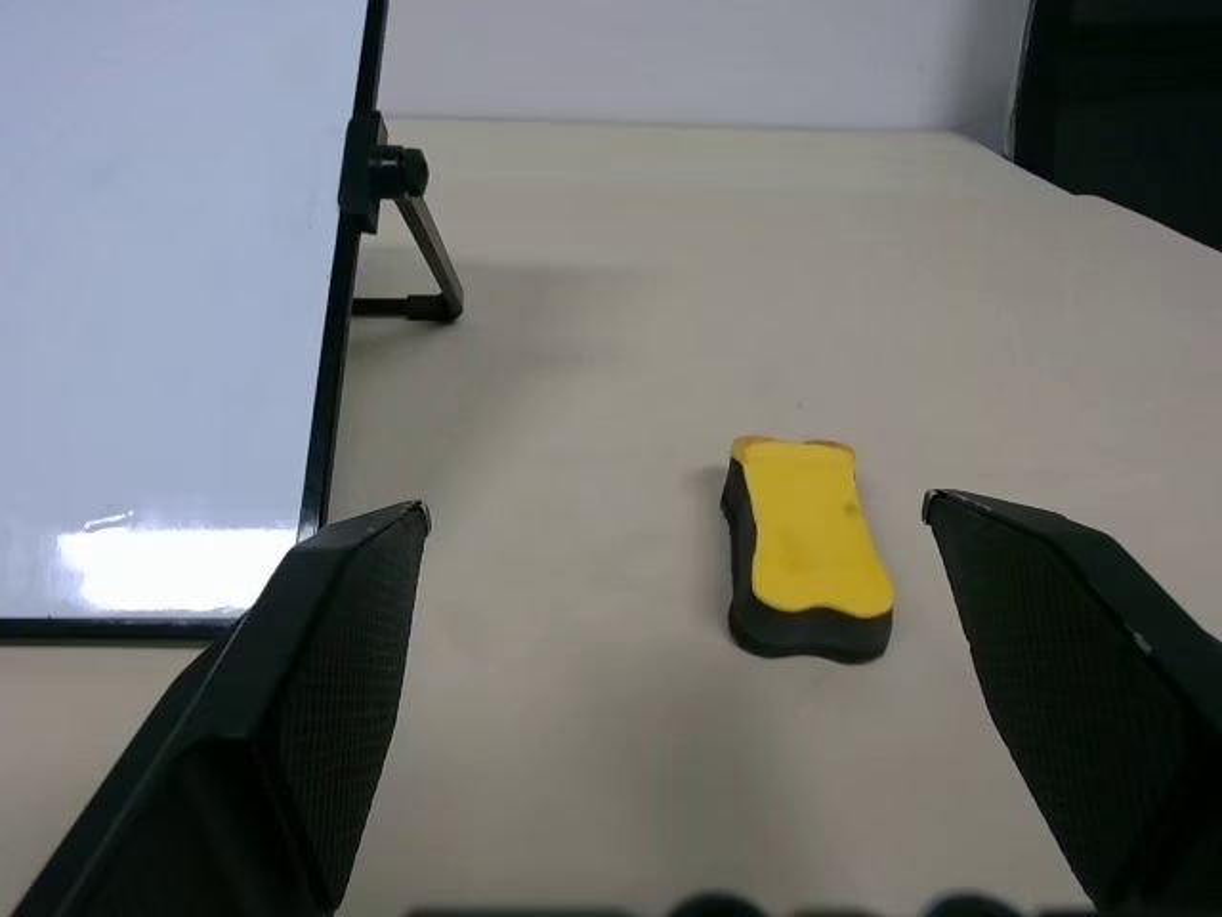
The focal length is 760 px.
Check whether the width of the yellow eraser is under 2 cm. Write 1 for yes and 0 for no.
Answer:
0
